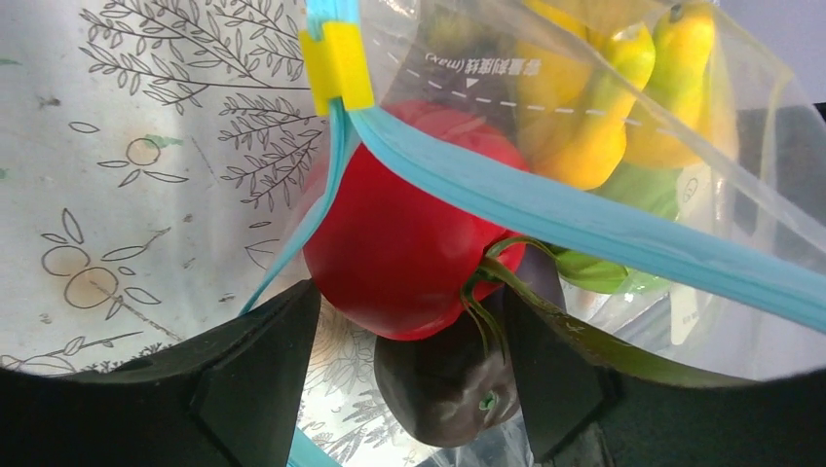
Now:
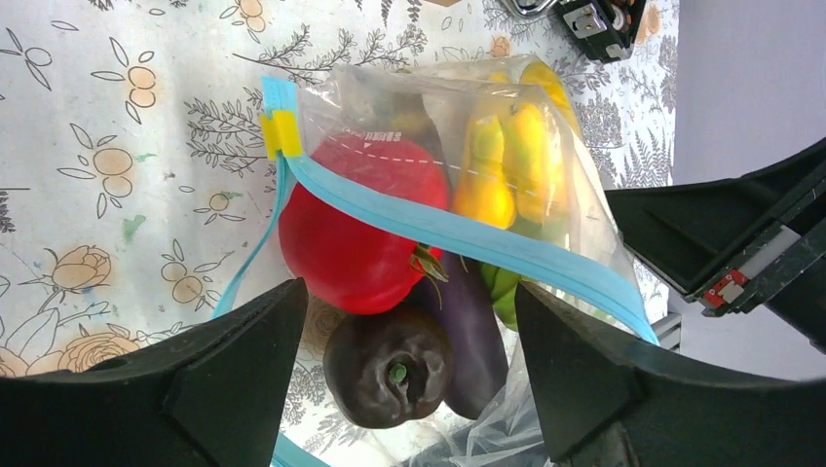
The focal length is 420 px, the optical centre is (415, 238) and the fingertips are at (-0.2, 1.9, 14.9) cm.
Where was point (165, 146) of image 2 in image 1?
[37, 49]
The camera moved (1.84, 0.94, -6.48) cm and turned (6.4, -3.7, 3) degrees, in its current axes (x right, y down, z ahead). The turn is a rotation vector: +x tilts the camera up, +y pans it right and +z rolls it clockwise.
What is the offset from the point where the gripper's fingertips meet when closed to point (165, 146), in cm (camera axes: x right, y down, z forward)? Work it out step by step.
In image 1: (37, 49)
Lens distortion: small
With the camera's turn undone = (37, 49) rotated by (-6.4, 3.7, -3) degrees = (89, 128)
Disparity in x = 89 - 165 = -76 px
Pixels from centre = 89 - 415 = -326 px
Depth = (focal length × move right - pixels from centre × move ahead) / disparity = (420 × 1.84 - (-326) × (-6.48)) / (-76) = (772.8 - 2112.48) / (-76) = -1339.68 / (-76) = 17.6 cm
Right of the camera = (x - centre x) × depth / focal length = (165 - 415) × 17.6 / 420 = -10.5 cm
Down from the camera = (y - centre y) × depth / focal length = (146 - 238) × 17.6 / 420 = -3.9 cm
Offset = (right, down, depth) - fingertips = (-10.5, -3.9, 17.6) - (-0.2, 1.9, 14.9) = (-10.3, -5.8, 2.7) cm
Between the fingers? no
